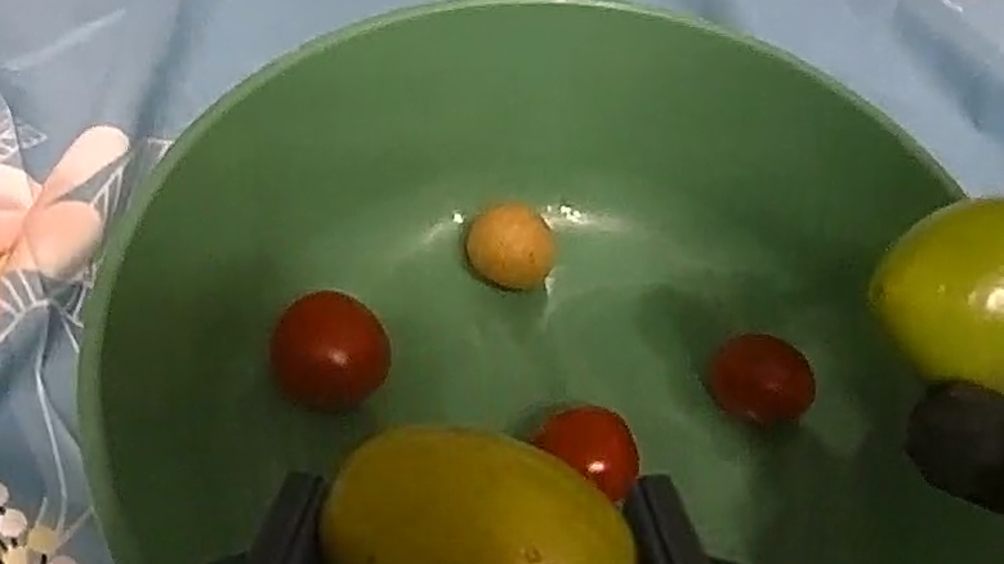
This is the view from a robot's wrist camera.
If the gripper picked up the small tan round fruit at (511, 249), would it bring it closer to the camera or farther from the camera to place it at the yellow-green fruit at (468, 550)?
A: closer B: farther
A

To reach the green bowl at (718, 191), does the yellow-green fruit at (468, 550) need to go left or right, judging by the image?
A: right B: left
A

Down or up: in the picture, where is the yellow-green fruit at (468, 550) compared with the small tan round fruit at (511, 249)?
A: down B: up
A

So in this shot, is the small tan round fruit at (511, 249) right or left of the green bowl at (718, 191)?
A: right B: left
B

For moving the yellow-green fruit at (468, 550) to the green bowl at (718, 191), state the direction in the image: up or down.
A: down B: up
B

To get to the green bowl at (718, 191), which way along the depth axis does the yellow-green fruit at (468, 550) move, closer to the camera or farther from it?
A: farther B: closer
A

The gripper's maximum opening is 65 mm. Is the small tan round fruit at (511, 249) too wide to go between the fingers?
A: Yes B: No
B

